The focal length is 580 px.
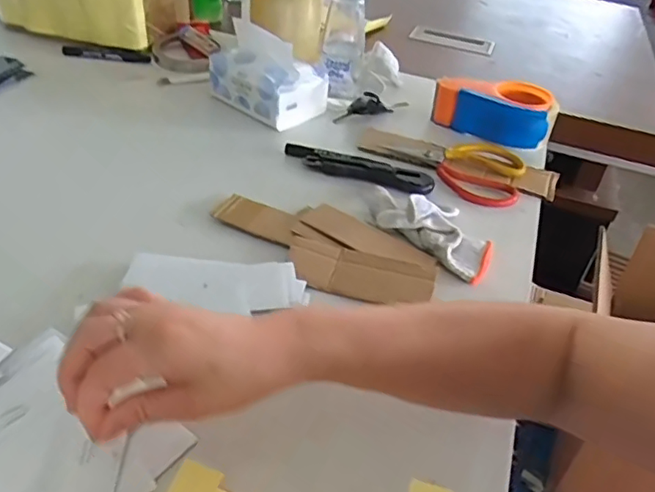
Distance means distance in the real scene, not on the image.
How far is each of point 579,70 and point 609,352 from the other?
0.831 meters

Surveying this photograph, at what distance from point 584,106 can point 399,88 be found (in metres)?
0.434

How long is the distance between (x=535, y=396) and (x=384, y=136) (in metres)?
0.423

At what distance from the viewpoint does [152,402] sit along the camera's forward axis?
0.317m

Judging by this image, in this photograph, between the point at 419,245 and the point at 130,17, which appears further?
the point at 130,17

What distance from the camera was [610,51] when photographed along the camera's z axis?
45.88 inches

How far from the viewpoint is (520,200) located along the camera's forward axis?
0.670 meters

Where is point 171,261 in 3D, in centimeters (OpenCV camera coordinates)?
(-13.7, 1.4, 50.6)

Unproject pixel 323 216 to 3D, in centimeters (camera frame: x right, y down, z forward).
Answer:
(-0.5, -3.0, 59.6)

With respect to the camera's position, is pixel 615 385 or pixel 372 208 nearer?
pixel 615 385

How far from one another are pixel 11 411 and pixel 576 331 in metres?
0.381

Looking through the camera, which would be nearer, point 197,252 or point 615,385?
point 615,385

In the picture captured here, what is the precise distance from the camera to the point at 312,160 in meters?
0.693

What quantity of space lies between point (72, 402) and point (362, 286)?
0.901ft

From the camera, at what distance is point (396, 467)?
0.416m

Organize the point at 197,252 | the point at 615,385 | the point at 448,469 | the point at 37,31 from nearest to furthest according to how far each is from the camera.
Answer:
the point at 615,385 → the point at 448,469 → the point at 197,252 → the point at 37,31

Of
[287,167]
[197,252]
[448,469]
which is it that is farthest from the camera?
[287,167]

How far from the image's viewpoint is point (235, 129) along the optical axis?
0.756 m

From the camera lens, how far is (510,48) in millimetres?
1128

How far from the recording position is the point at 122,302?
0.340m

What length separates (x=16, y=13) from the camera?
87.8cm

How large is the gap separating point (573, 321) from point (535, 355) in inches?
1.34

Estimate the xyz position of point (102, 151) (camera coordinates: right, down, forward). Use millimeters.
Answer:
(-293, -123, 749)
